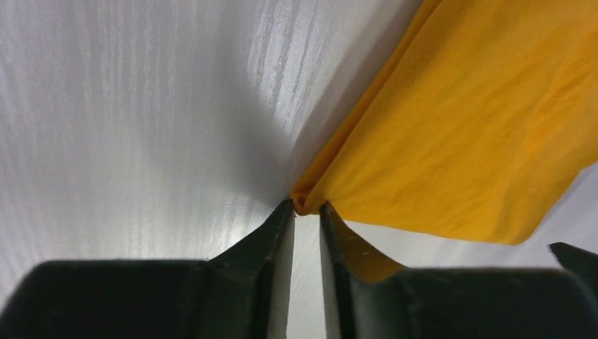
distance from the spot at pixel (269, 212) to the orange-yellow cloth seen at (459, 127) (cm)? 10.6 centimetres
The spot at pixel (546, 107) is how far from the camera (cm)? 17.8 centimetres
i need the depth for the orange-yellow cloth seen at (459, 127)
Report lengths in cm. 15.7 centimetres
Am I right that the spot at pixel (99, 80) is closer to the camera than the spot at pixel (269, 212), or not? Yes
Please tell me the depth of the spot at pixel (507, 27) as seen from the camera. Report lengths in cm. 12.9 centimetres
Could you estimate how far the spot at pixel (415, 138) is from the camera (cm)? 14.8 centimetres
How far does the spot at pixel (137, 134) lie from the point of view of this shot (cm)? 10.3 centimetres
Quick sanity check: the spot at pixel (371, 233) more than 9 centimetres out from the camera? Yes
